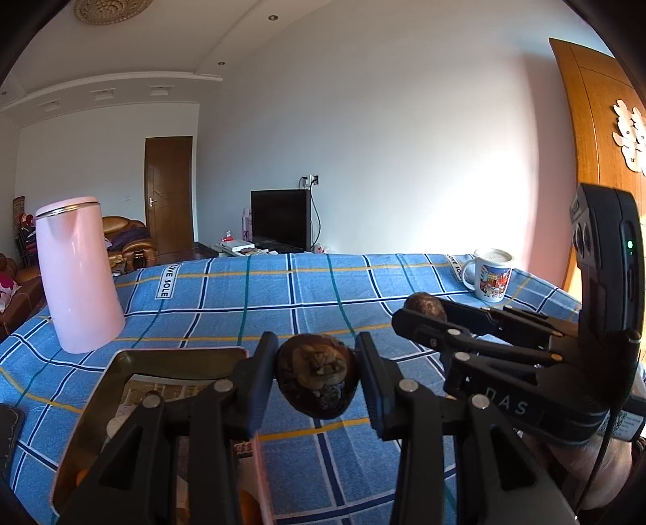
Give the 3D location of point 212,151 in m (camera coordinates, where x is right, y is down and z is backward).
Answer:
(-1.517, -1.837, -3.077)

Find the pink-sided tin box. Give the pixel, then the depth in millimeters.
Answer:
(121,364), 189 millimeters

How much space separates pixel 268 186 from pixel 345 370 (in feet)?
7.677

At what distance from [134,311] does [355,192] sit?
1.454 meters

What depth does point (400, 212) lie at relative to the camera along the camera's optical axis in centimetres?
133.6

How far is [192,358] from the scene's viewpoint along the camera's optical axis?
0.215 m

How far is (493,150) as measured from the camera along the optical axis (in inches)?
33.29

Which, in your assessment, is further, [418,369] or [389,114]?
[389,114]

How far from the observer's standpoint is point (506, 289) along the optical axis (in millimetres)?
443

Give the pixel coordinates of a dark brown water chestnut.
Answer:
(317, 380)

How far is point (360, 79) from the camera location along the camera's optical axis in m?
1.242

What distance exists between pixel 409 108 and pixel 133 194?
4033mm

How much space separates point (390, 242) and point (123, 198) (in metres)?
3.997

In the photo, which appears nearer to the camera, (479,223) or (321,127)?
(479,223)

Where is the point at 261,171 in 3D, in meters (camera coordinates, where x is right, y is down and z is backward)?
(-0.542, -1.038, -2.257)

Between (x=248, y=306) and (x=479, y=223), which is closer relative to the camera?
(x=248, y=306)

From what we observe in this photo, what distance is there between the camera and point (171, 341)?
0.950 feet

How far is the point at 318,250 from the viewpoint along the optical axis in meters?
1.767

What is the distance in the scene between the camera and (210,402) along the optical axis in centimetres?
6.7
